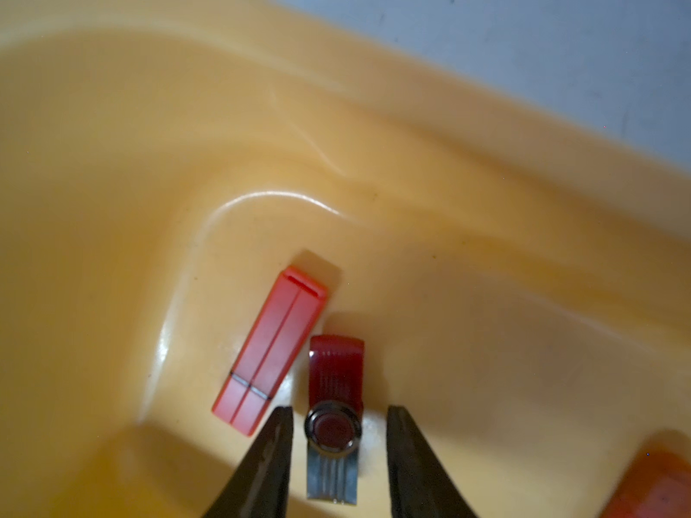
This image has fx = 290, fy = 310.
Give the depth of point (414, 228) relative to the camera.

9.1cm.

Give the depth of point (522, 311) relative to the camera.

9.4cm.

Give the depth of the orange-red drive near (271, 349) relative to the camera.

9.3cm.

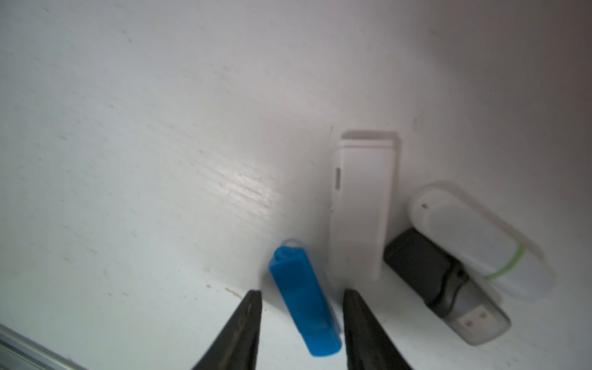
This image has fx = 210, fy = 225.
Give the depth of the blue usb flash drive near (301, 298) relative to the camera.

8.7cm.

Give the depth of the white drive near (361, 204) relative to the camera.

7.8cm.

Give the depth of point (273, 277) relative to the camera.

8.7cm.

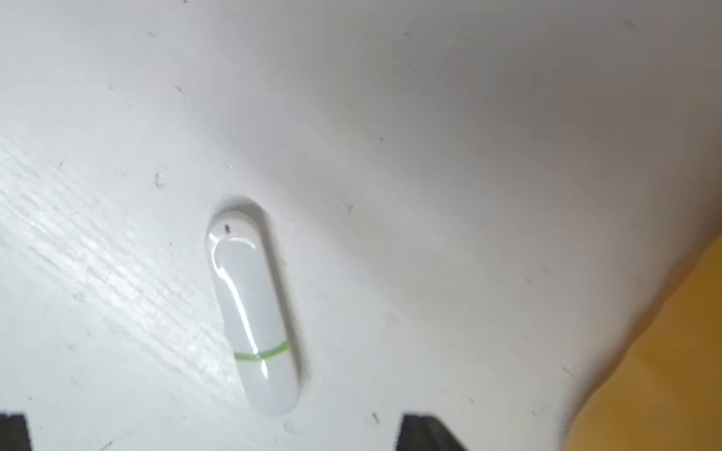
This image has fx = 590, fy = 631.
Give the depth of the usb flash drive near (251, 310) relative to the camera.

17.1cm.

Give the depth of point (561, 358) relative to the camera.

19.9cm.

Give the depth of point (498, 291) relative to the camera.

18.8cm.

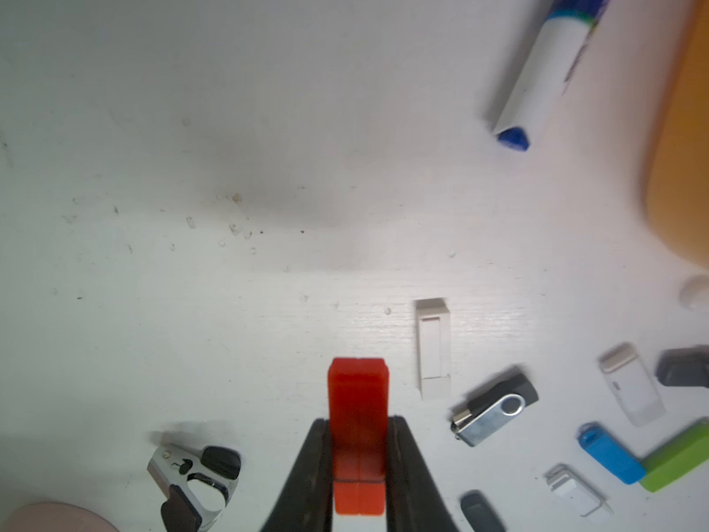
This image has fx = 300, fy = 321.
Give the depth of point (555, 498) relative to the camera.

21.5cm.

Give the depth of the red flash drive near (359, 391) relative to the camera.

8.1cm.

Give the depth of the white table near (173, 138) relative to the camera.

14.1cm.

